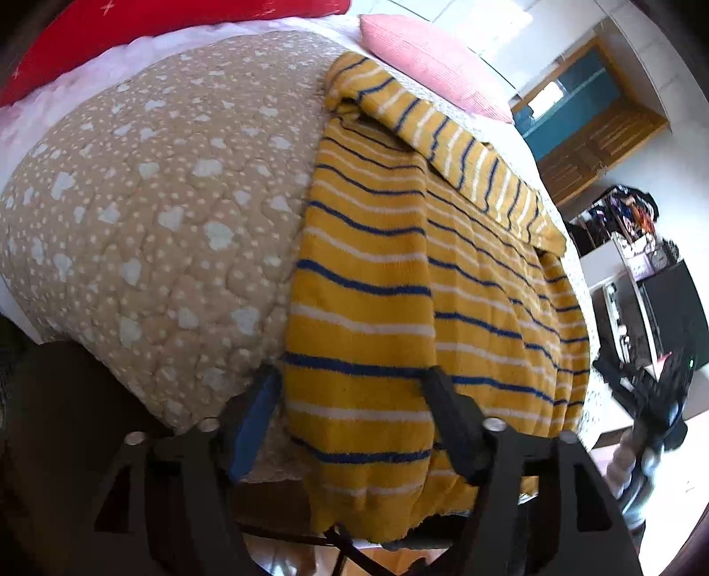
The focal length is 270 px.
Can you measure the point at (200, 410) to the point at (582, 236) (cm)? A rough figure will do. 250 cm.
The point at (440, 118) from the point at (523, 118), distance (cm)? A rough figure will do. 289 cm.
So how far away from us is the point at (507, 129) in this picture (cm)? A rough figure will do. 72 cm.
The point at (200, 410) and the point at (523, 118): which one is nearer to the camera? The point at (200, 410).
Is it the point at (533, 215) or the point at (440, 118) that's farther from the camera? The point at (533, 215).
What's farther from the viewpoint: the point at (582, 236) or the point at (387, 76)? The point at (582, 236).
